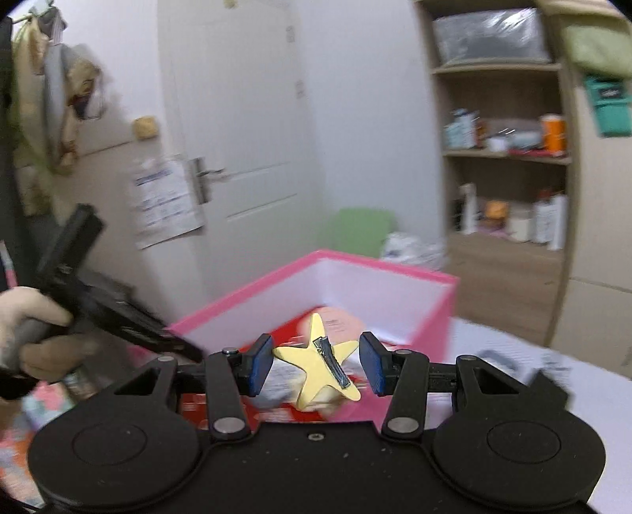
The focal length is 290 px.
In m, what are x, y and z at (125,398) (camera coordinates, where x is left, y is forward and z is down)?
(0.048, 0.059, 0.032)

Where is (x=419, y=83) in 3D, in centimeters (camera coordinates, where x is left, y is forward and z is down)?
(-46.8, 105.3, -84.3)

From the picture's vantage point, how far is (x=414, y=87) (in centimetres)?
107.7

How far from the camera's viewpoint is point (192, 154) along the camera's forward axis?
1117 millimetres

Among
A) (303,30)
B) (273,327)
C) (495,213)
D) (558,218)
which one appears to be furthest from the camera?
(303,30)

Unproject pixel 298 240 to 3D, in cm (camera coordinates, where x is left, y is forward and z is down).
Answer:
(8.6, 165.2, -18.3)

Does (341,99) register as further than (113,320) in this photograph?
Yes

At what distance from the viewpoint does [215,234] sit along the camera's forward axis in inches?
50.36

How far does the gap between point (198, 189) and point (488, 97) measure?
125.6 cm

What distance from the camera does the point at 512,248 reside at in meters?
0.813

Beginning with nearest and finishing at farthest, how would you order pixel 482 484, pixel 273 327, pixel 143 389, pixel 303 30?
pixel 482 484 → pixel 143 389 → pixel 273 327 → pixel 303 30

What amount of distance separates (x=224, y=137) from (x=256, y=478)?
1.384 m

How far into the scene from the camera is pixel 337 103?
54.64 inches

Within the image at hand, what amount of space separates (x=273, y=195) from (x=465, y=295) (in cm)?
101.9

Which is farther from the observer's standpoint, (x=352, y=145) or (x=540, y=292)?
(x=352, y=145)

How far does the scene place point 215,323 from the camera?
314 mm

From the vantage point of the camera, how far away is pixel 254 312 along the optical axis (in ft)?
1.157

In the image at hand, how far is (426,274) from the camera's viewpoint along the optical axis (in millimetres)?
305

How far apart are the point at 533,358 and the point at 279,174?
4.602 ft

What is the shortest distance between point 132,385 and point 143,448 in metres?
0.033

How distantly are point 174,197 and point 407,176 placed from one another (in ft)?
3.484

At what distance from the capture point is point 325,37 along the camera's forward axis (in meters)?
1.218
